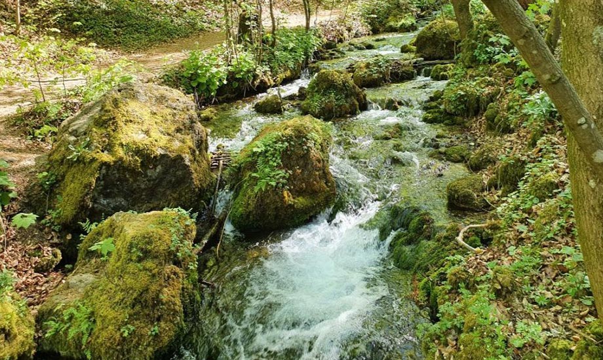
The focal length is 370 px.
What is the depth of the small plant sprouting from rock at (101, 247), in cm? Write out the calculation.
Edges: (113, 238), (100, 257)
Physical size ≈ 29.3 cm
Apparent size = √((113 - 100)² + (257 - 238)²) = 23 px
Depth = focal length × physical size / apparent size = 370 × 29.3 / 23 = 471.3 cm
